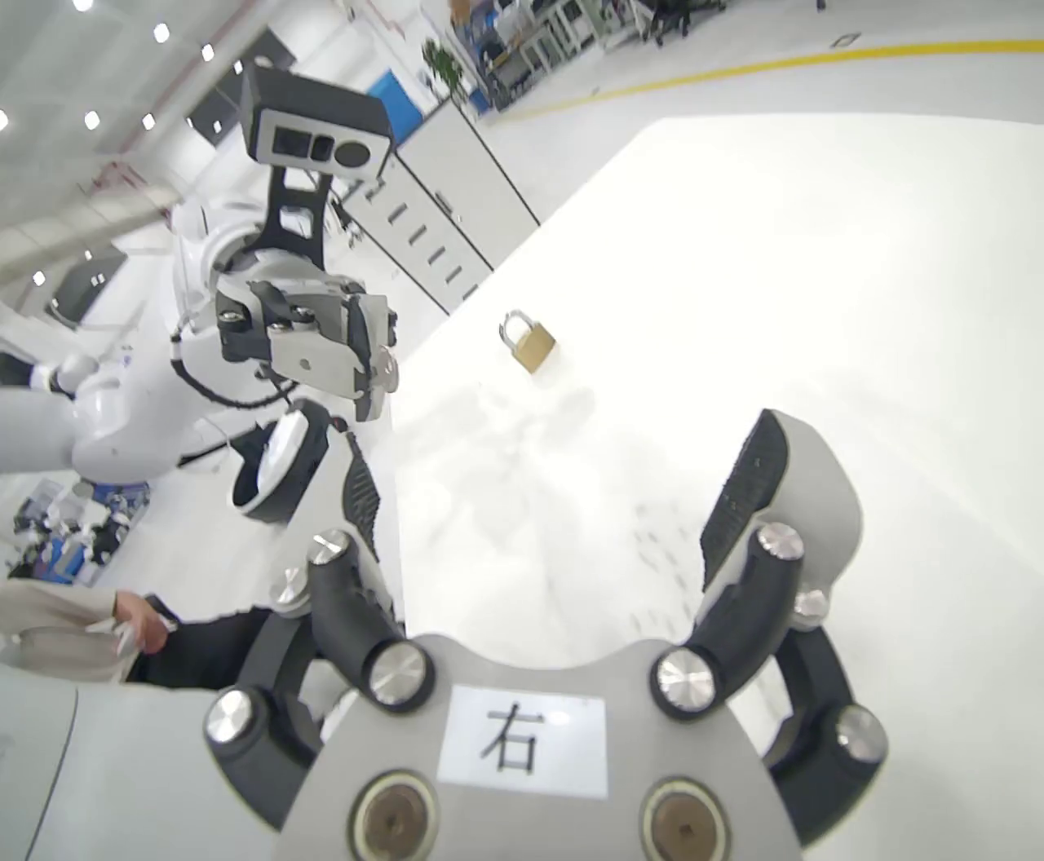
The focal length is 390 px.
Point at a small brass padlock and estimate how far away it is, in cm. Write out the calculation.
Location: (534, 345)
Edge pixels: (512, 352), (540, 323)
Apparent span = sqrt((540 - 512)^2 + (352 - 323)^2) = 40 px
Actual span ≈ 4.1 cm
Distance from the camera = focal length * actual span / apparent span = 390 * 4.1 / 40 = 40.0 cm
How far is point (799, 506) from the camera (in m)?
0.07
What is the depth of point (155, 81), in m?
3.91
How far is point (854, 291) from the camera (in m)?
0.23
